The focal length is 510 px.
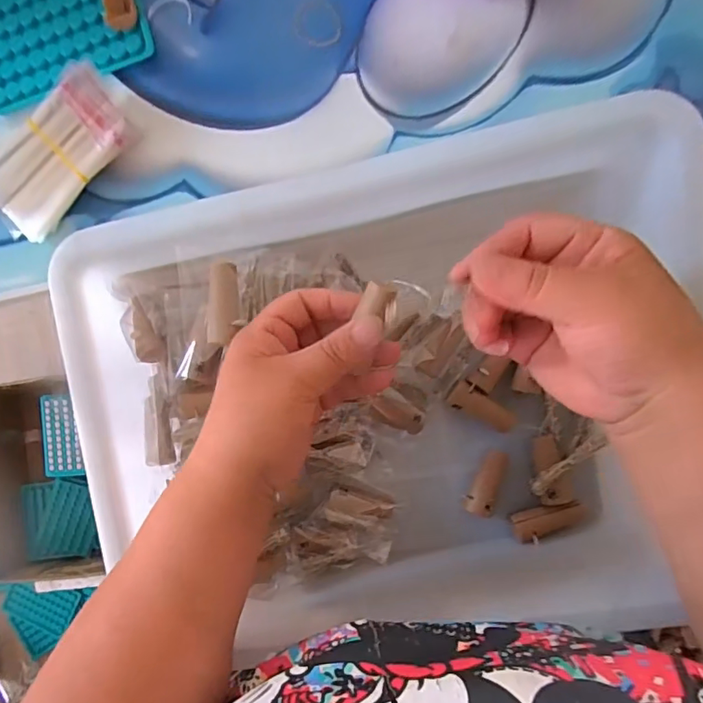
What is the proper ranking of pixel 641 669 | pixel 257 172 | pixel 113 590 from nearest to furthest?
pixel 641 669, pixel 113 590, pixel 257 172

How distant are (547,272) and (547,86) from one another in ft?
0.58

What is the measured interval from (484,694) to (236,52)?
0.41 metres

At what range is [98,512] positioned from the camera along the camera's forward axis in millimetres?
296

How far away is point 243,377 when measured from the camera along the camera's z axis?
265mm

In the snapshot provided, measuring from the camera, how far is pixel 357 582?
35.7cm

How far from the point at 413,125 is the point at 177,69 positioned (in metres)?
0.17

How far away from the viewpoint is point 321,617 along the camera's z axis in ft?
1.08

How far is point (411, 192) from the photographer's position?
14.50 inches

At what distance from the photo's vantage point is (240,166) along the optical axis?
36.4cm

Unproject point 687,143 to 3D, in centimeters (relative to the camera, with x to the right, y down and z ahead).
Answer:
(16.7, -10.1, 31.2)

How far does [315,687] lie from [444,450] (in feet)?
0.71

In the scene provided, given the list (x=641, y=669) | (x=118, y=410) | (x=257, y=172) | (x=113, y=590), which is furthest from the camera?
(x=257, y=172)

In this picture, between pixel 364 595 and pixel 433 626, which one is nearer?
pixel 433 626

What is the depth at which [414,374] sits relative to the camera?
0.39 meters

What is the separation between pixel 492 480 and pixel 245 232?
256mm

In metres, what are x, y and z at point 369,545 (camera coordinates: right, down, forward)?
(0.013, 0.152, 0.385)

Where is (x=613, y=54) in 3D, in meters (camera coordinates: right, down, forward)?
(0.155, -0.176, 0.376)

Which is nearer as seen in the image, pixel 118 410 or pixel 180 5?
pixel 118 410

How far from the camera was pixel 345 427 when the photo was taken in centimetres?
38.3

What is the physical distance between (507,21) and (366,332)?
23.4cm

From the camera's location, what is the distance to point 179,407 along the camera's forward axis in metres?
0.34

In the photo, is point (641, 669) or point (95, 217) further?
point (95, 217)
